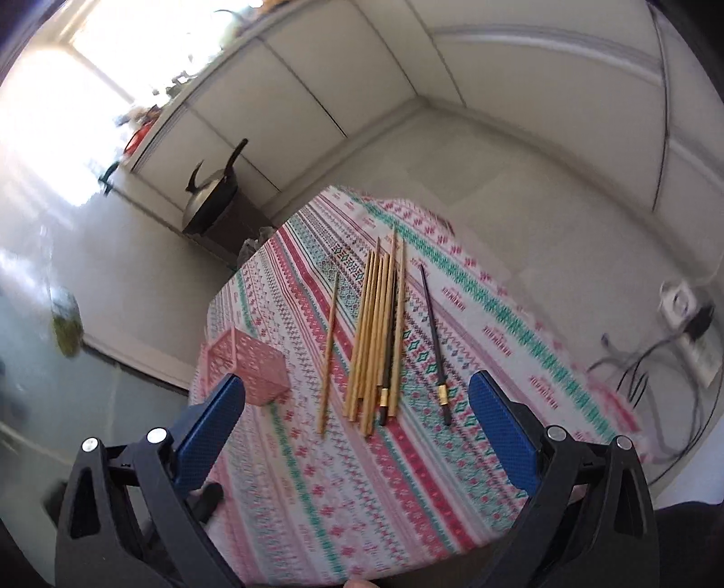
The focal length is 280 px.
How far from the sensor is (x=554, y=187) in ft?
1.840

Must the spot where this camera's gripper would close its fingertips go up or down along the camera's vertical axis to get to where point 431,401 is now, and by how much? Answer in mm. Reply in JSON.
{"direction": "down", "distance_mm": 69}

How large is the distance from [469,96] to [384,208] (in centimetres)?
68.4

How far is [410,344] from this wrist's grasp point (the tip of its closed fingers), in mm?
192

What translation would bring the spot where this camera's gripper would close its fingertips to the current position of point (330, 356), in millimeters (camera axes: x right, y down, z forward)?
(-37, 40, 237)

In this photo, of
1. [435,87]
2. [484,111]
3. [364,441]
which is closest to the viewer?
[364,441]

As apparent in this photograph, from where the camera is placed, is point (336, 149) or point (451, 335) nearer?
point (451, 335)

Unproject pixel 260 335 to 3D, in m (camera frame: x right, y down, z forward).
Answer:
(-0.175, 0.066, 0.481)

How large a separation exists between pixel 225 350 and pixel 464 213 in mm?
660

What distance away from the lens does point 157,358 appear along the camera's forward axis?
54.7 cm

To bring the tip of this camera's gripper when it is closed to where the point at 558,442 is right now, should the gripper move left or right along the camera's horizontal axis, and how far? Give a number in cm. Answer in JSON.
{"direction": "right", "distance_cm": 5.8}

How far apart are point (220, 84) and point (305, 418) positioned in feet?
4.014

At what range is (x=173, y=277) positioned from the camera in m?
0.881

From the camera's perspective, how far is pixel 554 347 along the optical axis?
0.219m

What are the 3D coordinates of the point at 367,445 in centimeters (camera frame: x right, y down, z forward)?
(1.1, 16.2, 27.8)

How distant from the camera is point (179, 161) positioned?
952mm

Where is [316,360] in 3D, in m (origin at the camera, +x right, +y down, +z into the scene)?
(-0.057, 0.085, 0.380)

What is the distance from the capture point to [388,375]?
0.305 meters

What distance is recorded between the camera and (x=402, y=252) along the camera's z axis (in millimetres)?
382

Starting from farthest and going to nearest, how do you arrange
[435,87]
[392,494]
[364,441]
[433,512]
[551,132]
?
[435,87] → [551,132] → [364,441] → [392,494] → [433,512]

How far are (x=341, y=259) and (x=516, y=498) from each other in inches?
15.90

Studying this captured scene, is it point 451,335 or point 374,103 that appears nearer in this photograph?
point 451,335

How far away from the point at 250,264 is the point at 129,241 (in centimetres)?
59.7

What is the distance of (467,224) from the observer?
26.61 inches

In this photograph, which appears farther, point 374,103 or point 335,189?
point 374,103

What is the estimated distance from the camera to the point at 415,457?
0.243 meters

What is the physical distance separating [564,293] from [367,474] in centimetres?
49.7
